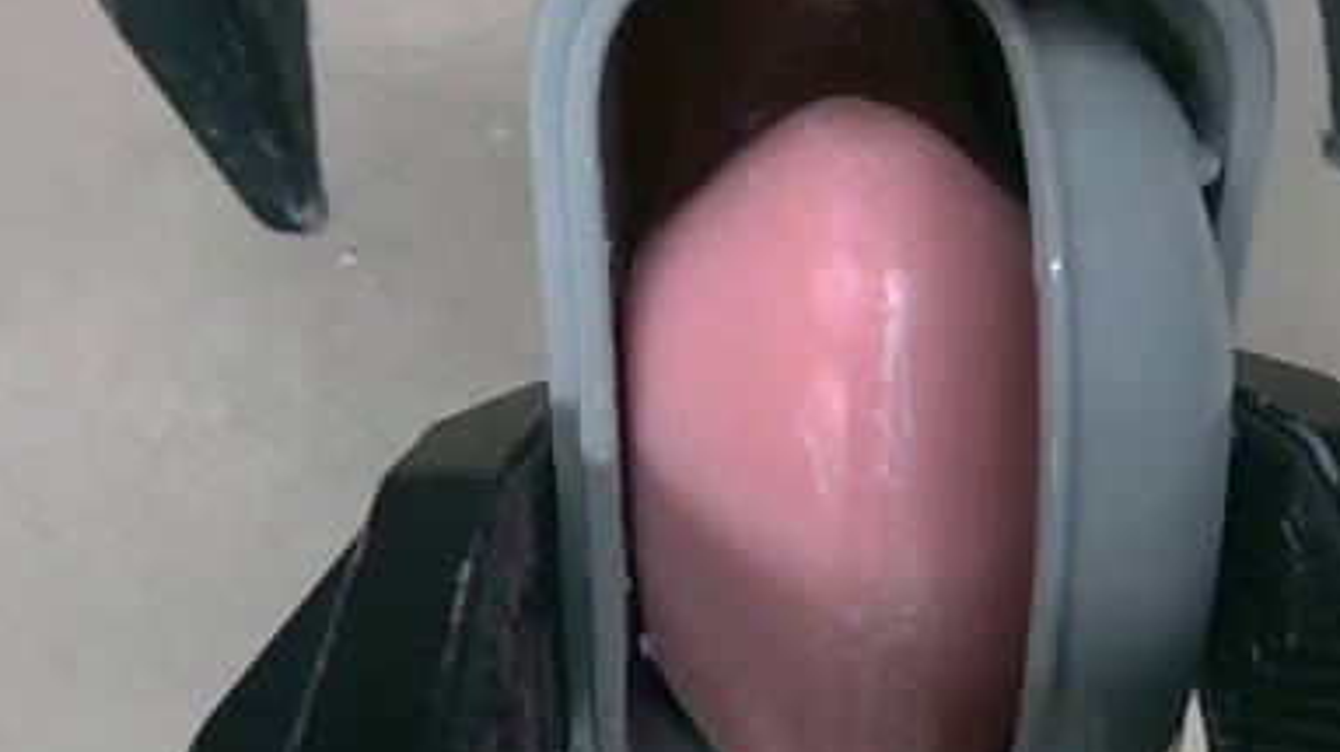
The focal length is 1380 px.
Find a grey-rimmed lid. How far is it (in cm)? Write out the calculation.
Position in the image: (1124, 8)
Opposite edges: (551, 360), (1229, 360)
Size in pixels = 1229 − 551 = 678 px
Physical size ≈ 3.7 cm
Distance = focal length × physical size / size in pixels = 1380 × 3.7 / 678 = 7.5 cm
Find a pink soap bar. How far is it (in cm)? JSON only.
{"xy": [830, 313], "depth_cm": 6.9}
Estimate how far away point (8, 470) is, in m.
0.149
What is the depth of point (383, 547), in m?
0.070
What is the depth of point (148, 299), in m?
0.148
